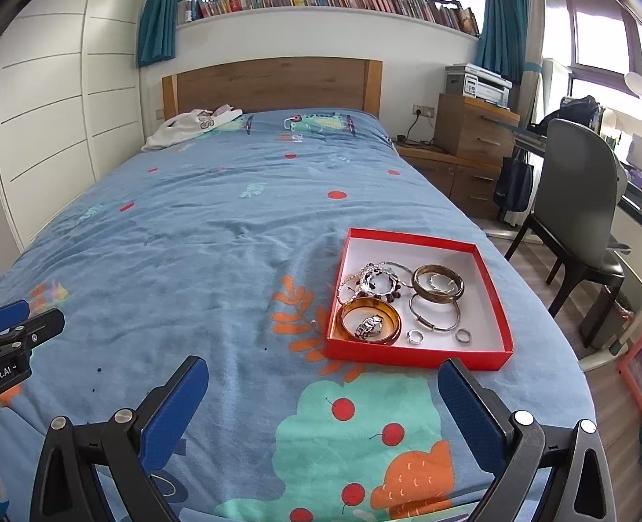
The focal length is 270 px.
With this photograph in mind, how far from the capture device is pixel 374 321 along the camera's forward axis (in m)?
0.304

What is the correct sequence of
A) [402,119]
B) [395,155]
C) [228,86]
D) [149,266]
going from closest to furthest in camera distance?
1. [149,266]
2. [395,155]
3. [228,86]
4. [402,119]

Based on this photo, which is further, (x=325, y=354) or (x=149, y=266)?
(x=149, y=266)

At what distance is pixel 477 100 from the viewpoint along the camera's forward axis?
1286 millimetres

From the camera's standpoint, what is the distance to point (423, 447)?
0.594ft

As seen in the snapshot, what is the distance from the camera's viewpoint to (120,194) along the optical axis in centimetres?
66.7

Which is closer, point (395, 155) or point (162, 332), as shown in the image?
point (162, 332)

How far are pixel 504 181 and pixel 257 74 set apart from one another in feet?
5.718

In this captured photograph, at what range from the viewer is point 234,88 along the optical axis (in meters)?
1.539

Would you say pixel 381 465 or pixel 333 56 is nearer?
pixel 381 465

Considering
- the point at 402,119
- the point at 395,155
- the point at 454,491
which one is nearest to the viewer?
the point at 454,491

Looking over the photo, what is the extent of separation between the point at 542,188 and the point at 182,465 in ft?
4.186

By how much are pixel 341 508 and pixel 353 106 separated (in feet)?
6.446

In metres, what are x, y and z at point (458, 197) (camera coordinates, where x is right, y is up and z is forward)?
(0.943, 0.452, 1.670)

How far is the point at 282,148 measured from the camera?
0.998 meters

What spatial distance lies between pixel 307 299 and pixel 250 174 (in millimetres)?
526

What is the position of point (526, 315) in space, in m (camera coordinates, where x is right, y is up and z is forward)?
(0.297, -0.073, 0.304)

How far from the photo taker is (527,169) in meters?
1.266

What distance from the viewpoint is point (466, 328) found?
0.966ft

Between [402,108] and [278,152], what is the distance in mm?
1268

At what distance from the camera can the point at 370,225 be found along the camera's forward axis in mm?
489

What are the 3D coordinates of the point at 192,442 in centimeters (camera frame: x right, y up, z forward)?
(-11.8, -16.3, 18.6)

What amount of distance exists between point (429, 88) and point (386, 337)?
2.012 meters
